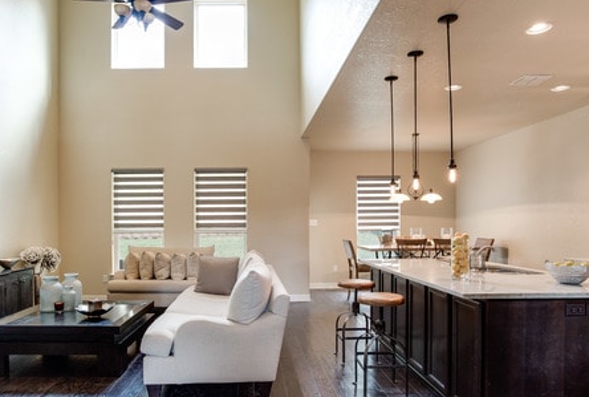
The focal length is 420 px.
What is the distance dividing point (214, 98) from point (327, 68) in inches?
116

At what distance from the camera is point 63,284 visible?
429cm

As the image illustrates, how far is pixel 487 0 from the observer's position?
2898mm

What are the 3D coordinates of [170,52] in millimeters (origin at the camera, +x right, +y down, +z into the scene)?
(-2139, -2487, 7179)

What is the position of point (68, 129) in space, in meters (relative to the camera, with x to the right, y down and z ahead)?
(-3.89, -1.18, 7.00)

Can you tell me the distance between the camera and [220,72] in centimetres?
725

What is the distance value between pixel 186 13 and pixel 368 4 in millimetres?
5015

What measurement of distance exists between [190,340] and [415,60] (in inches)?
120

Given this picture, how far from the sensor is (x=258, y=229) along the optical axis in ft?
23.6

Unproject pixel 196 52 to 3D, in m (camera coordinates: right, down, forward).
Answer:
(-1.70, -2.51, 7.29)

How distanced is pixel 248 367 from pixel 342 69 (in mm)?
2832

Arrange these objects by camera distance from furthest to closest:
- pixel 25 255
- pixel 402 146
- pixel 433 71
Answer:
pixel 402 146, pixel 25 255, pixel 433 71

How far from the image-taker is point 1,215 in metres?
5.40

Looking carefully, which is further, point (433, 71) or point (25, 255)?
point (25, 255)

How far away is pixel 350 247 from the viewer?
6.95 metres

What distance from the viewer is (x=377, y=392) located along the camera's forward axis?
11.2ft

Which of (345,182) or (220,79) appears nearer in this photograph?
(220,79)

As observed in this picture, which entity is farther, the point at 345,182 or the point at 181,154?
the point at 345,182

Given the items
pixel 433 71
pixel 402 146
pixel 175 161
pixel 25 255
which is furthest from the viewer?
pixel 402 146

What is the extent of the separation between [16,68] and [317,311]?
18.6 ft

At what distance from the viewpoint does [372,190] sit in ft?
29.4

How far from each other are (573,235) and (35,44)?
27.2 feet

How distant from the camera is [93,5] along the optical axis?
713 cm
